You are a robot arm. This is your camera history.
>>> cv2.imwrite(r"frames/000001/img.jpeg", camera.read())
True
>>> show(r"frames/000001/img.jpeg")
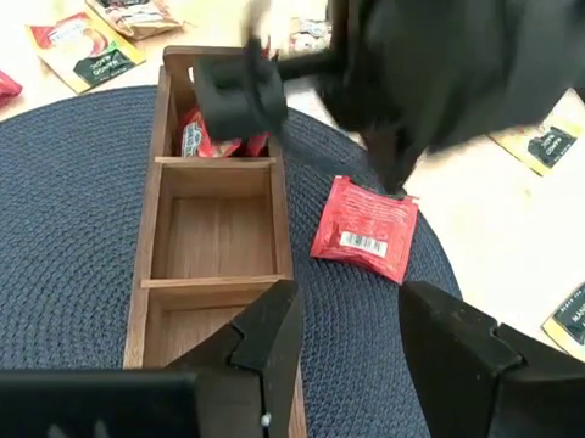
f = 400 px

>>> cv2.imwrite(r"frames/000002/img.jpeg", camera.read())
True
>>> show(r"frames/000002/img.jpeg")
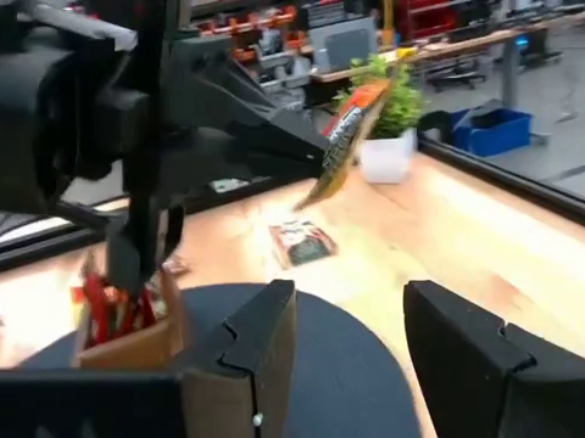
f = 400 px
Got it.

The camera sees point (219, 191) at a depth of 61.1 cm.
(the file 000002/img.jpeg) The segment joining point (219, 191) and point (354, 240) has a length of 25.8 cm.
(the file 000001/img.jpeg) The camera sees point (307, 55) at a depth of 17.2 cm.
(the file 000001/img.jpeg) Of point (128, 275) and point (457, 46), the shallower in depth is point (457, 46).
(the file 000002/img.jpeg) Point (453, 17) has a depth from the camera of 345.2 cm.
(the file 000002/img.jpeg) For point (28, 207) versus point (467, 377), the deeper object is point (28, 207).
